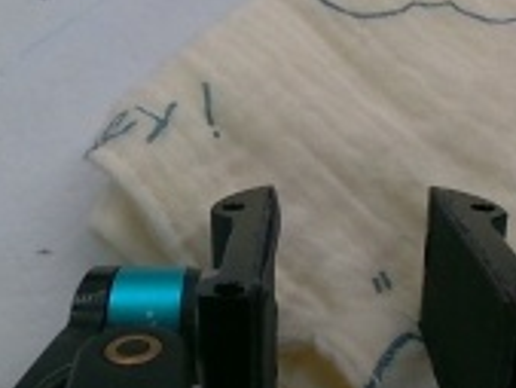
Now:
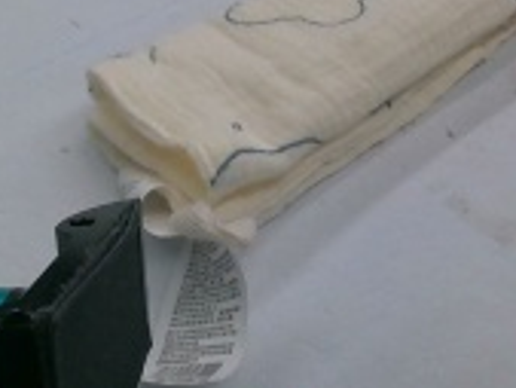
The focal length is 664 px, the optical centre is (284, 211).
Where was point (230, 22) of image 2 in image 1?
[326, 7]
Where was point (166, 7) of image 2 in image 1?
out of view
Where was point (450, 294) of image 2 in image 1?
out of view
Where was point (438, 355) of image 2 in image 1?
out of view
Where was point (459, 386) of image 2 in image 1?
out of view
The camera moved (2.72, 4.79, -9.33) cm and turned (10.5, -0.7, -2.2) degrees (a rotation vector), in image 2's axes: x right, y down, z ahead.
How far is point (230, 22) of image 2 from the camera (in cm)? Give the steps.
In image 1: (326, 7)
Lens distortion: small
Without the rotation = (326, 7) rotated by (-10.5, 0.7, 2.2) degrees = (338, 136)
Shift in y = 136 − 22 = 114 px
Pixels from centre = 136 − 211 = -75 px
Depth = (focal length × move down − pixels from centre × move ahead) ÷ shift = (664 × 4.79 − (-75) × (-9.33)) ÷ 114 = (3180.56 − 699.75) ÷ 114 = 2480.81 ÷ 114 = 21.8 cm
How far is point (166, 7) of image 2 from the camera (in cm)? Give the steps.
In image 1: out of view, so can't triangulate
Estimated depth ≈ 26.6 cm
